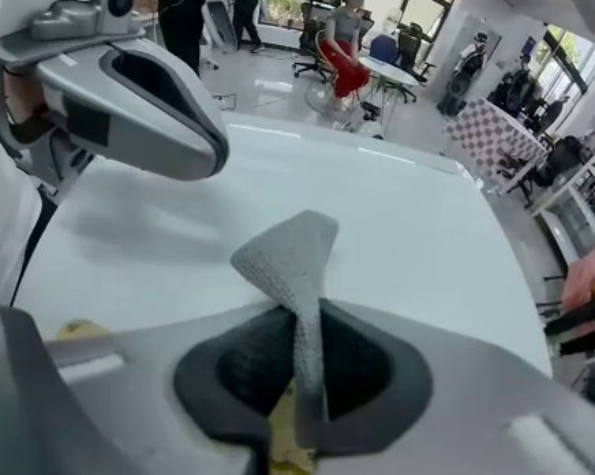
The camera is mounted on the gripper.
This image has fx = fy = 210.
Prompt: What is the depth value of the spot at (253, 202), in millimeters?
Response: The depth is 211 millimeters.

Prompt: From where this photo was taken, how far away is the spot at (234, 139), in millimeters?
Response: It's about 251 millimeters away.

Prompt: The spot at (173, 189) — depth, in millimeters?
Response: The camera is 200 millimeters from the spot at (173, 189).

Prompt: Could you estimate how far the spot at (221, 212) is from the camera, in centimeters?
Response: It's about 19.9 centimeters away.

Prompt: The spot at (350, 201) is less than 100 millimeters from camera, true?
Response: no

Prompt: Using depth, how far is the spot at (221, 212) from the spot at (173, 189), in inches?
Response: Close to 2.5 inches.

